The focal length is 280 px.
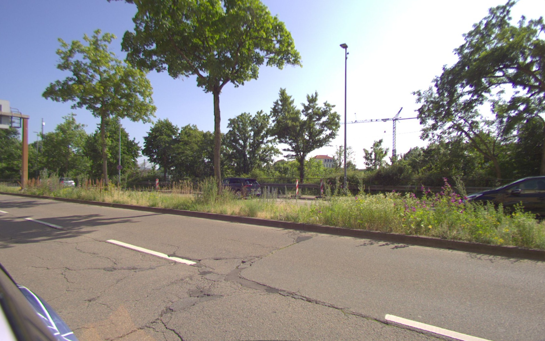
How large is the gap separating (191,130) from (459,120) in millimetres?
27913

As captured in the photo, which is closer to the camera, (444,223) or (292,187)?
(444,223)

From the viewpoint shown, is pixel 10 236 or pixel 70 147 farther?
pixel 70 147

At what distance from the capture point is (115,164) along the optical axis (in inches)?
1644

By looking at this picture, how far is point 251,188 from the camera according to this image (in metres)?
18.1

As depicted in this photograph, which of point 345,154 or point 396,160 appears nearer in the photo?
point 345,154

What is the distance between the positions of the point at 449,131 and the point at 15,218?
891 inches

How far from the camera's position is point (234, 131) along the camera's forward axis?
2866 centimetres

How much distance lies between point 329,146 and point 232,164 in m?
10.4

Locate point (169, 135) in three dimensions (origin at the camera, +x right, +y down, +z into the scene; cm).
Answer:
(-1224, -405, 3514)

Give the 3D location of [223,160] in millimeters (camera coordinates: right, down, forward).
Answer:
(-4525, -880, 28905)

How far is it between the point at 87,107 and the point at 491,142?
23.9m

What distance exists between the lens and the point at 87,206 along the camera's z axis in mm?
14270

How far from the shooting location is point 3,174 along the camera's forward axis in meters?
68.2

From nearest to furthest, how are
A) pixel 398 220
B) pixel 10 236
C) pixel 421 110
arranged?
pixel 398 220 < pixel 10 236 < pixel 421 110

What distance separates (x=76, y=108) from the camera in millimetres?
15769

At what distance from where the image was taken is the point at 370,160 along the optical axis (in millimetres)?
23530

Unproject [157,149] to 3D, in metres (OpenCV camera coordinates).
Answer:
(-13.02, -2.32, 33.32)

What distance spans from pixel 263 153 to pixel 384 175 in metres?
16.4

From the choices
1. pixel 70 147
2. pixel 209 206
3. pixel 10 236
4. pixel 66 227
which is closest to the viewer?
pixel 10 236

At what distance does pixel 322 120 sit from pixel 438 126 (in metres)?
7.68

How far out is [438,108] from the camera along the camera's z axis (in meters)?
17.2

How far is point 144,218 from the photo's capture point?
34.5 ft
